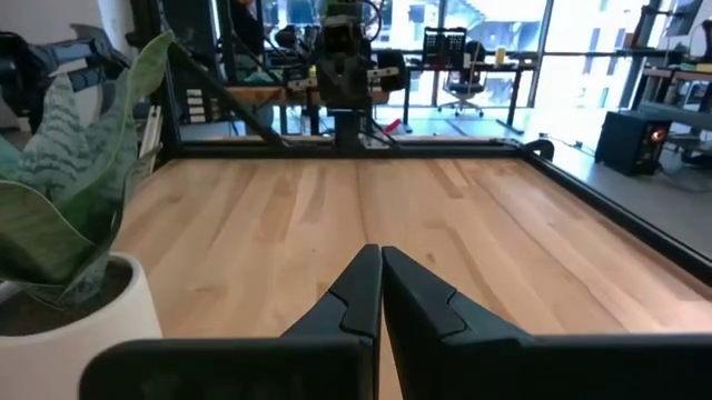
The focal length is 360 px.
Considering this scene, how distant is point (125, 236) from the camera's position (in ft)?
1.475

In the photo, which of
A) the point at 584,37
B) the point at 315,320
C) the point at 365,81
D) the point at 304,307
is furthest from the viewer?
the point at 584,37

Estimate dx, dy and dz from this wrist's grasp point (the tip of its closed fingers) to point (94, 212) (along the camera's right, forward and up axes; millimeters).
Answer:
(-162, 99, 11)

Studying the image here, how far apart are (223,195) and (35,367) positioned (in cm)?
38.4

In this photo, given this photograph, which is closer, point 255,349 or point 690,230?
point 255,349

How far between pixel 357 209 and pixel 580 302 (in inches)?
11.55

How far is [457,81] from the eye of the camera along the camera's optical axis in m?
4.110

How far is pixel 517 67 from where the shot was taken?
409.5 cm

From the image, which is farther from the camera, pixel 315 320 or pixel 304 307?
pixel 304 307

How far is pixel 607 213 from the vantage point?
509 mm

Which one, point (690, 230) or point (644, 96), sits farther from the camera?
point (644, 96)

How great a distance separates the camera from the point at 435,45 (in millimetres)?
3805

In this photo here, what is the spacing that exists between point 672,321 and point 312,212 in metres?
0.406

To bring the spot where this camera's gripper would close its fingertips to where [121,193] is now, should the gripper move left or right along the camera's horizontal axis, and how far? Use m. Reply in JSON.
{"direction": "left", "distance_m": 0.151}

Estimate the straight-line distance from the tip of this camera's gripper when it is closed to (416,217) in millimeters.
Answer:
405

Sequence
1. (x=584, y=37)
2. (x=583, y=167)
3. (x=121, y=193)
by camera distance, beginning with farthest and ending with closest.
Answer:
(x=584, y=37), (x=583, y=167), (x=121, y=193)

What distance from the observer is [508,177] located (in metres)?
0.658

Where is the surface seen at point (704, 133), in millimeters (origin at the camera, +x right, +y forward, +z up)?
(3172, 3237, 604)

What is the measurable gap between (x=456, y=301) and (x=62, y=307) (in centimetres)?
27.0

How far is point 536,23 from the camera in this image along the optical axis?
4.064 metres

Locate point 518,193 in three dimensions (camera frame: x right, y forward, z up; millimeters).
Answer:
(269, 587, 11)

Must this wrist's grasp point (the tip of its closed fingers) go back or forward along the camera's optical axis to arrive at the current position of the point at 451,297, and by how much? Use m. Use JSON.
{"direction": "back", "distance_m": 0.037}

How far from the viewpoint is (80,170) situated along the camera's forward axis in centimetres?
21.2

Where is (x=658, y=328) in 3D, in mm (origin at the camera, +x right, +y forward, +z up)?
(267, 313, -112)

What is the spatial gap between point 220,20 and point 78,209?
245.4 centimetres

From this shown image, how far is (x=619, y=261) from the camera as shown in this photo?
16.11 inches

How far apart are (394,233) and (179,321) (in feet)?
0.854
